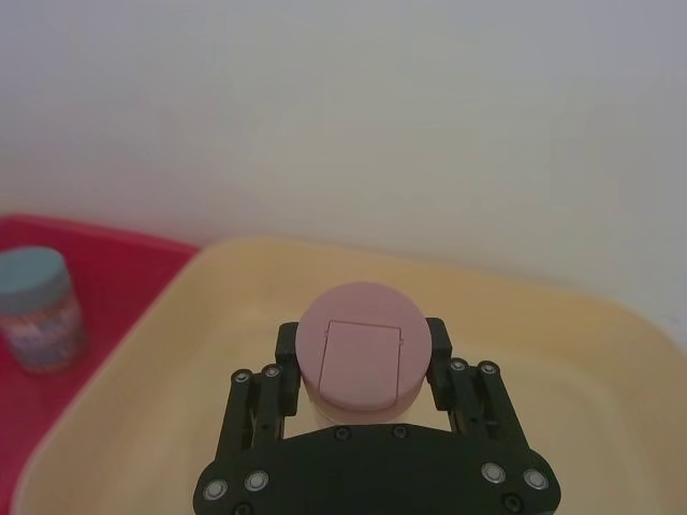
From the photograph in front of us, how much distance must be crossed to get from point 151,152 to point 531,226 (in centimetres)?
30.8

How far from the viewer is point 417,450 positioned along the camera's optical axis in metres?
0.108

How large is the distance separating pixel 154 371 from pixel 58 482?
8.3cm

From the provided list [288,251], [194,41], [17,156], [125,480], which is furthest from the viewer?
[17,156]

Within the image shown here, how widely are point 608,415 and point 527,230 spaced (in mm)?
158

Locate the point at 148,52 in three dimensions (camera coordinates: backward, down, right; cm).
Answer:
(-30.2, -14.8, -14.2)

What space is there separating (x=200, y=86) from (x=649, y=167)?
12.13 inches

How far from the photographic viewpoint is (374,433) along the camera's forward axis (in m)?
0.112

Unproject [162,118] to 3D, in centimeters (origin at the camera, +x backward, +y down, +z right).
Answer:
(-32.9, -10.9, -14.4)

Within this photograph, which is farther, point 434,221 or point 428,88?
point 434,221

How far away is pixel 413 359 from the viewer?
0.499ft

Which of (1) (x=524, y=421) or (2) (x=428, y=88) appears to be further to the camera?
(1) (x=524, y=421)

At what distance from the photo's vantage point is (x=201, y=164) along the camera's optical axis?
1.136 feet

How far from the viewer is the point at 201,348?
0.329 m

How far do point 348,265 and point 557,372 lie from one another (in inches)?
7.62

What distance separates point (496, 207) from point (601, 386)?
0.171 m

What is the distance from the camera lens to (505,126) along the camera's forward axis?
0.270 meters

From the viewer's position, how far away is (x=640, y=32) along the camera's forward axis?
0.225m

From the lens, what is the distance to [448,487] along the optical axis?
10.0 centimetres

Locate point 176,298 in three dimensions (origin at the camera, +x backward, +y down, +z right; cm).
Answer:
(-28.4, 2.8, -11.4)

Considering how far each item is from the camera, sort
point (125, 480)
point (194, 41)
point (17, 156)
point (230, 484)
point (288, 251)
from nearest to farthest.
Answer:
point (230, 484), point (125, 480), point (194, 41), point (288, 251), point (17, 156)

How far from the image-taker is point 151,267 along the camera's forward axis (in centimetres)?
33.9

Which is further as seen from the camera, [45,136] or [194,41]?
[45,136]
